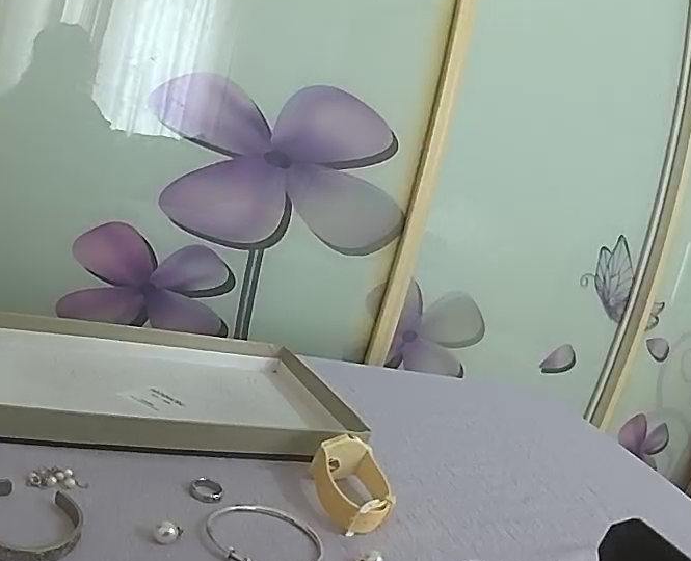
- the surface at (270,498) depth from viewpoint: 40 centimetres
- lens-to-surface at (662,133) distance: 150 centimetres
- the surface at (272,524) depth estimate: 37 centimetres
